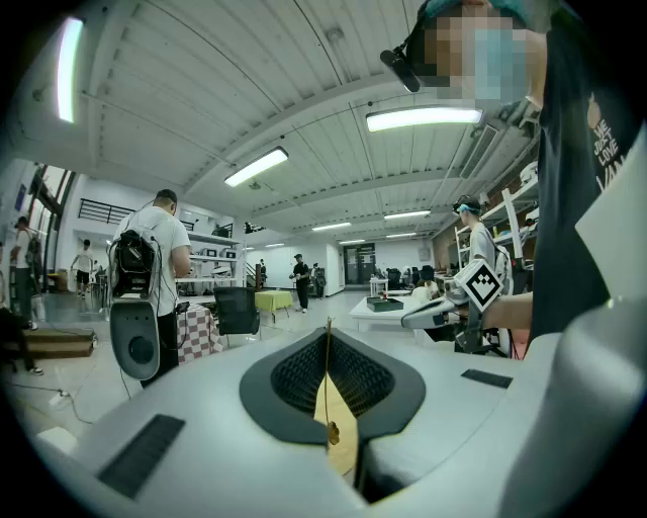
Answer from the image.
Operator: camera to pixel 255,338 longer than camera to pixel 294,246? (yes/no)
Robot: no
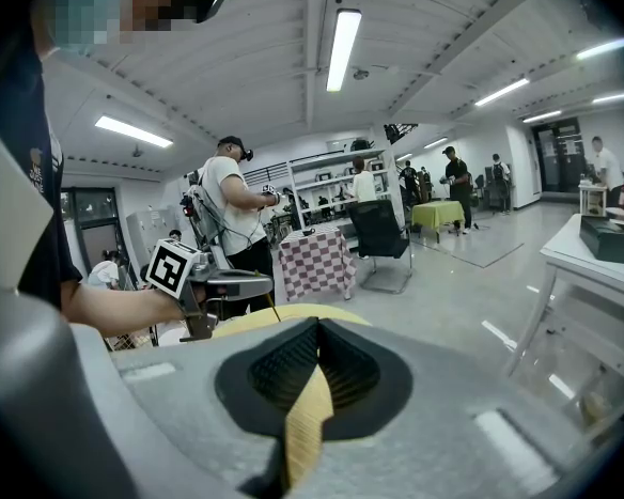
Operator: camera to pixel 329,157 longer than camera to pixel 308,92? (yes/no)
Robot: yes
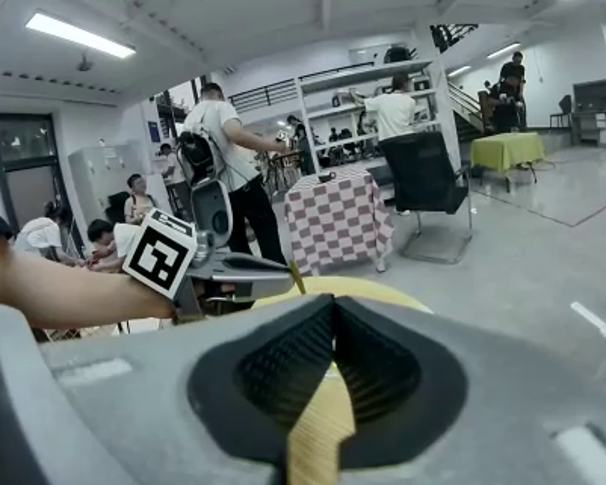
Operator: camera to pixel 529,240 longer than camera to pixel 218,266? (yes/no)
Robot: yes
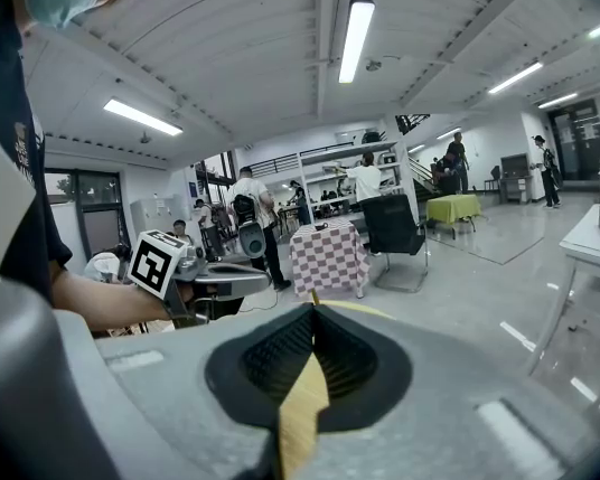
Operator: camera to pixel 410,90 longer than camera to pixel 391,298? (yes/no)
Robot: yes
